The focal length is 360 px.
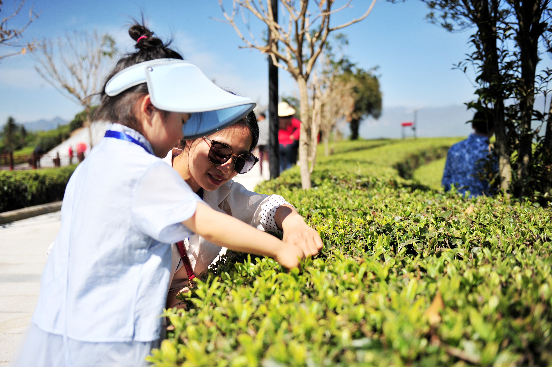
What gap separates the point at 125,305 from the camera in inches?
52.4

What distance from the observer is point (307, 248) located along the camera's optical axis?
1630mm

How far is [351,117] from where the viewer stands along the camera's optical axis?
30.0m

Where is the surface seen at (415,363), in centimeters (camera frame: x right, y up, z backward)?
(31, -40, -81)

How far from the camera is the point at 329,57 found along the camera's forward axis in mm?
11938

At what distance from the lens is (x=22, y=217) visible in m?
7.75

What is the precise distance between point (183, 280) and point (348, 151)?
18.8 metres

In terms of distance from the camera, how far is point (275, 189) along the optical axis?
448 centimetres

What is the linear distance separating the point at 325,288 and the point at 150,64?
1.10 metres

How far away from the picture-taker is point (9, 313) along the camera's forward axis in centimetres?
327

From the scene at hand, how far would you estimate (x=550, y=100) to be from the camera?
11.7ft

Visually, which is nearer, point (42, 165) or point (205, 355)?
point (205, 355)

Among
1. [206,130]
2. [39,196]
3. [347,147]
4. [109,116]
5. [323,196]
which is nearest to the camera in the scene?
[109,116]

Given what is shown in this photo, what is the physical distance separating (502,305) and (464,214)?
1590 millimetres

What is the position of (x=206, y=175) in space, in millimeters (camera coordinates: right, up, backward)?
(-403, 48, -2094)

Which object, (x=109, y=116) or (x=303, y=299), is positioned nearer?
(x=303, y=299)

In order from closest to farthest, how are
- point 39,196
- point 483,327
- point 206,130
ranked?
point 483,327, point 206,130, point 39,196

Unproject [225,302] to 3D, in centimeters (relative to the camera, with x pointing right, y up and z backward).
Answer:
(-18, -41, -126)

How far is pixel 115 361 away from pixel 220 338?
1.74ft

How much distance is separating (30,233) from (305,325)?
706cm

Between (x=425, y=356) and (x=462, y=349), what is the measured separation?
0.09m

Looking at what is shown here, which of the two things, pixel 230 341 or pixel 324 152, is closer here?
pixel 230 341

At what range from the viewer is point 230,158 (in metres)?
2.11
